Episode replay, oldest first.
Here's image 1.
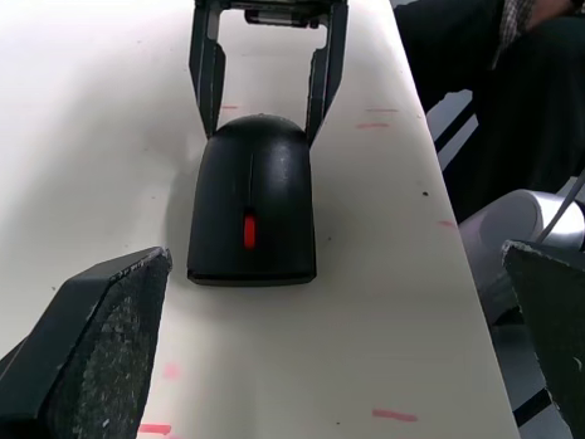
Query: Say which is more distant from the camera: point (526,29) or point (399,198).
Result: Point (526,29).
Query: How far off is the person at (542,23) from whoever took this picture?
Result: 872 mm.
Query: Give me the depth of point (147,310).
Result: 90 mm.
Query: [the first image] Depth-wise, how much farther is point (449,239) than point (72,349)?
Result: 186 mm.
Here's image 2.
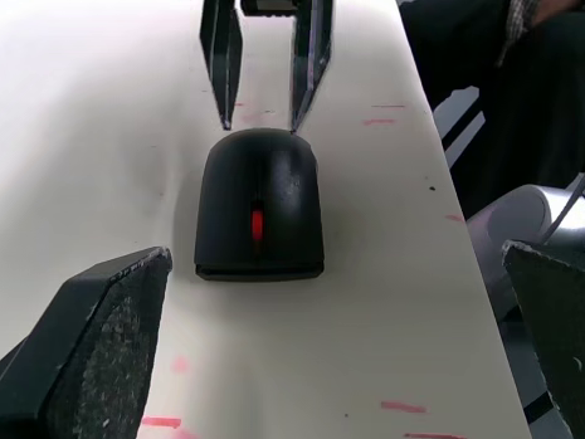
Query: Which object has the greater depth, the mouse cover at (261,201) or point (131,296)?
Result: The mouse cover at (261,201).
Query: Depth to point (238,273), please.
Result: 216 mm.
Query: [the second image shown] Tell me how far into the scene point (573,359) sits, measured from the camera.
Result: 79 mm.
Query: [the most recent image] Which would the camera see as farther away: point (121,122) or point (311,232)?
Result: Point (121,122).
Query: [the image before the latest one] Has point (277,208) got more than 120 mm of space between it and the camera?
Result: Yes.
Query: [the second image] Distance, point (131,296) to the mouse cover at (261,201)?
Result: 150 mm.
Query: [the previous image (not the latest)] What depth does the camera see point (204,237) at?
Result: 224 mm.
